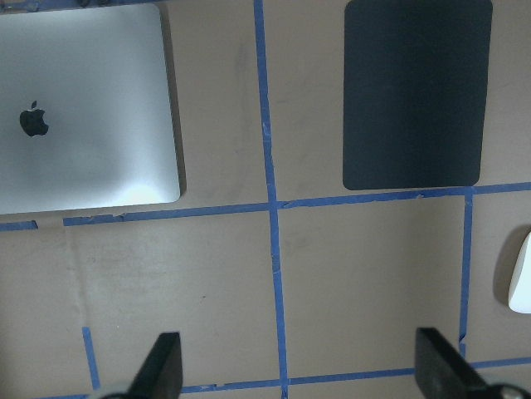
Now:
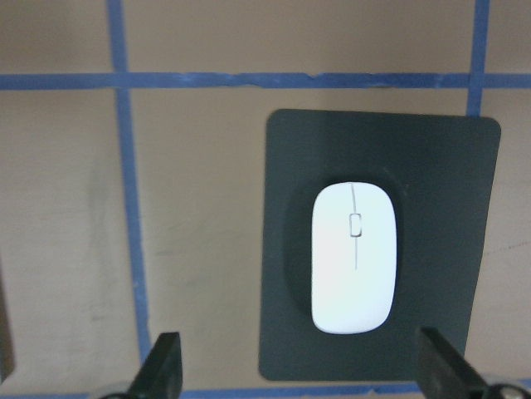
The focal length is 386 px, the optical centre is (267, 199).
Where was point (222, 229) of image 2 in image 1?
[318, 83]
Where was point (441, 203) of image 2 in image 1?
[459, 56]
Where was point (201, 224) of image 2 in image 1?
[304, 81]
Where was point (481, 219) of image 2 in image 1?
[486, 67]
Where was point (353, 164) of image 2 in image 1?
[400, 33]
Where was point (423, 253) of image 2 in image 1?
[449, 92]
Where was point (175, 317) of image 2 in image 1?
[288, 146]
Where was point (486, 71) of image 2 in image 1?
out of view
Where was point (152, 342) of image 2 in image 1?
[273, 165]
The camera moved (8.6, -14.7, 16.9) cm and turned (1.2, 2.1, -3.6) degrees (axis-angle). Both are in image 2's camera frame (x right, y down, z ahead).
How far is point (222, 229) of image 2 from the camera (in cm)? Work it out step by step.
Match in image 1: (318, 83)
Lens distortion: small
With the camera's turn undone = (318, 83) rotated by (-1.2, -2.1, 3.6) degrees = (310, 95)
Parallax in y = 95 - 229 = -134 px
Pixels from centre = 95 - 199 = -104 px
Depth = (focal length · move down - pixels from centre · move ahead) / parallax = (386 · (-14.7) - (-104) · 16.9) / (-134) = (-5674.2 - (-1757.6)) / (-134) = -3916.6 / (-134) = 29.2 cm
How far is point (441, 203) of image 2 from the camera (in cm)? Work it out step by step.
Match in image 1: (459, 56)
Lens distortion: small
With the camera's turn undone = (459, 56) rotated by (-1.2, -2.1, 3.6) degrees = (448, 79)
Parallax in y = 79 - 203 = -124 px
Pixels from centre = 79 - 199 = -120 px
Depth = (focal length · move down - pixels from centre · move ahead) / parallax = (386 · (-14.7) - (-120) · 16.9) / (-124) = (-5674.2 - (-2028)) / (-124) = -3646.2 / (-124) = 29.4 cm
